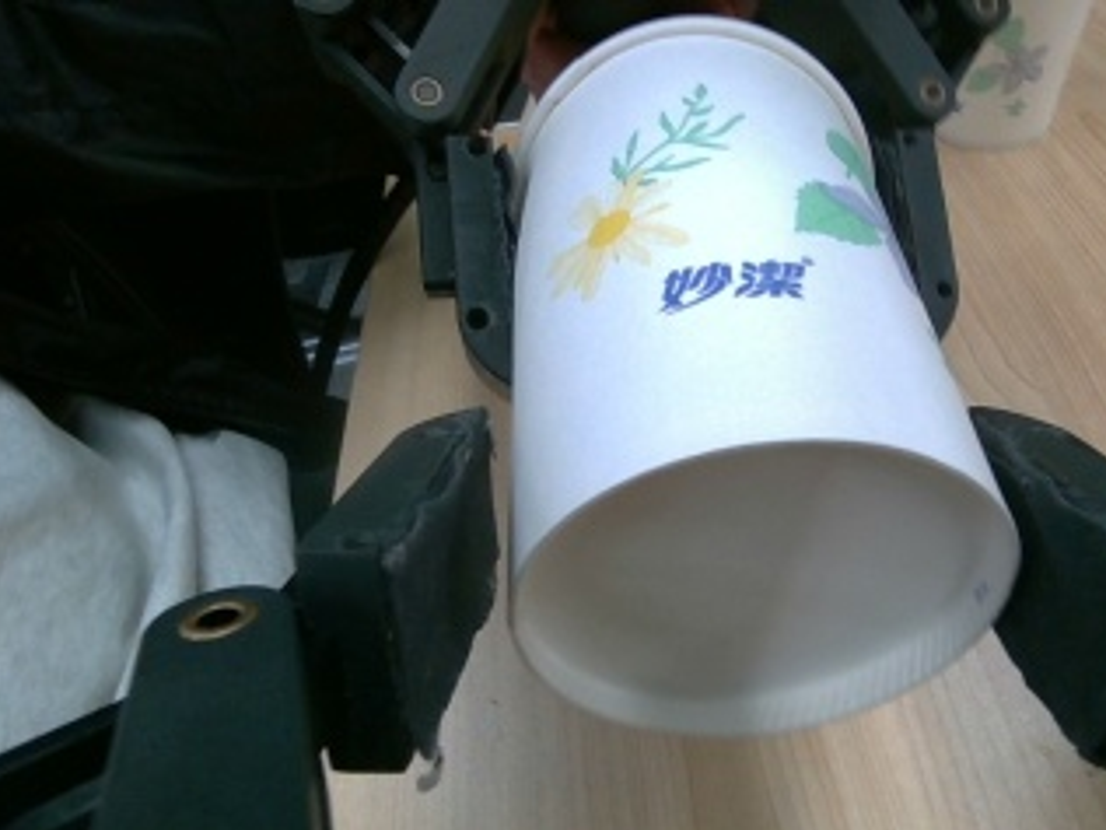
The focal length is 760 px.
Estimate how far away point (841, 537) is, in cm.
7.3
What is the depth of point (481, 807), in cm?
20.7
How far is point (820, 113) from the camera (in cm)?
9.6
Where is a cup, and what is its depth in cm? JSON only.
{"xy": [729, 383], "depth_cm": 6.6}
